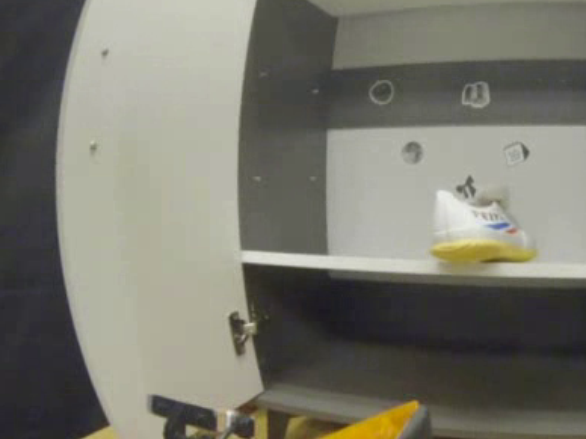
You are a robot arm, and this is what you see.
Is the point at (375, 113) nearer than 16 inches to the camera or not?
No
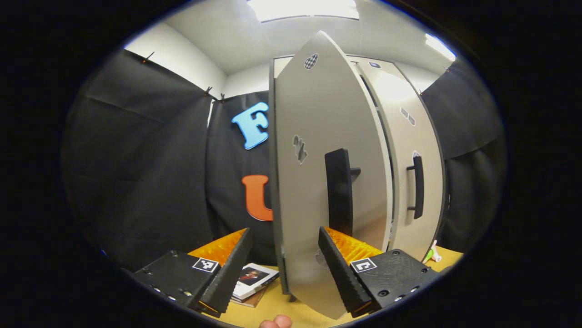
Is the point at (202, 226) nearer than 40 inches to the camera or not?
Yes
